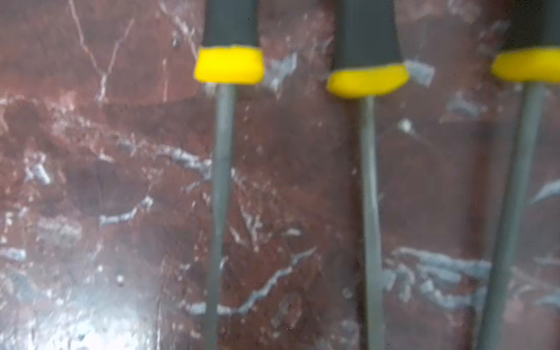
Distance of the spot at pixel <453, 242> from camera < 20 cm? yes
Would the spot at pixel <226, 247> be more than 16 cm from the camera in this shot? no
What's the z-distance of the spot at pixel <126, 44> from the camera? A rough figure will do. The depth at the spot at pixel <126, 44> is 10 cm.
